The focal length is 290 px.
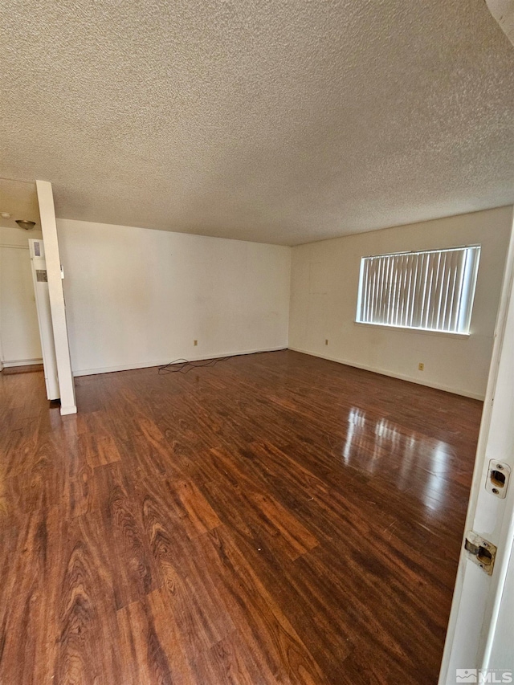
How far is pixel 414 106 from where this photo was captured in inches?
63.3

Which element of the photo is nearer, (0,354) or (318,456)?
(318,456)

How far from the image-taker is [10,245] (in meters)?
4.59

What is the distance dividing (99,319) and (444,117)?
472cm

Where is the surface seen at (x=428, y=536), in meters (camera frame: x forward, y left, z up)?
(1.63, -0.98, -1.10)

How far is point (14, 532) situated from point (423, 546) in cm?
228

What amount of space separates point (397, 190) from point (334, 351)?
3.21 m

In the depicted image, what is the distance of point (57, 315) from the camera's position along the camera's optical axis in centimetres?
301

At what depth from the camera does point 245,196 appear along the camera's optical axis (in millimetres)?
3143

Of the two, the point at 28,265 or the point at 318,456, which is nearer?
the point at 318,456

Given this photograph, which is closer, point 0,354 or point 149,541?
point 149,541

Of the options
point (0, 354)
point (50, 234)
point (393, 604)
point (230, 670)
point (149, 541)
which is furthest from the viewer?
point (0, 354)

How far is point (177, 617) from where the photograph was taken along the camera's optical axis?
3.92 feet

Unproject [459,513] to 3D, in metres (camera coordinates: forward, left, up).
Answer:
(1.80, -1.27, -1.07)

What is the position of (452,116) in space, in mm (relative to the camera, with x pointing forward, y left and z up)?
(1683, -1148, 1329)

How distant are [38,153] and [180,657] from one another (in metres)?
3.21

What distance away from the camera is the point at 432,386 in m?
4.14

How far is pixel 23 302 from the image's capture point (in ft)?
15.9

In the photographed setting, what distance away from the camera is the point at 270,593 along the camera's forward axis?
4.25ft

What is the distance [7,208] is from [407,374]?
593 cm

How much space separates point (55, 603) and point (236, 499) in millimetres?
976

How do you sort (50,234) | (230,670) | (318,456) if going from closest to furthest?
(230,670) < (318,456) < (50,234)

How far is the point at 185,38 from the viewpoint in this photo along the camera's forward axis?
1.21 m
